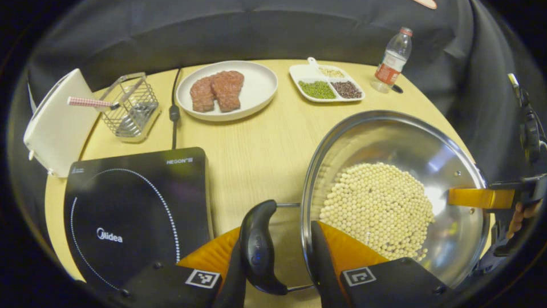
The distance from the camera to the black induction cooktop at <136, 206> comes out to 16.3 cm.
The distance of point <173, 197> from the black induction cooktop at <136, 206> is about 5.6 cm.
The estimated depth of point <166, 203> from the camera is 17.2 cm.
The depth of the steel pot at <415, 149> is 20.9 cm.
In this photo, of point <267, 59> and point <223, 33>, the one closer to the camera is point <223, 33>.
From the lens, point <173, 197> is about 17.7 cm away.
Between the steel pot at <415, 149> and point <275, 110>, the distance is 25.8 cm.
